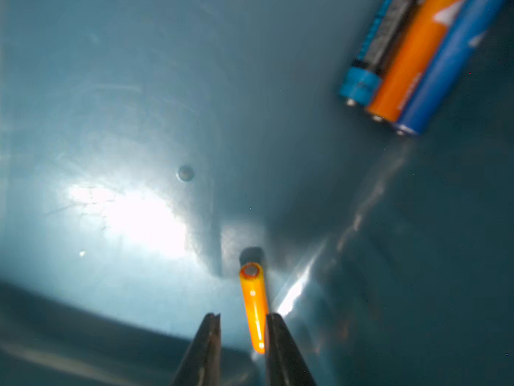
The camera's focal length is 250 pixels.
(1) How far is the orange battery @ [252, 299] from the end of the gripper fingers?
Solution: 1.6 cm.
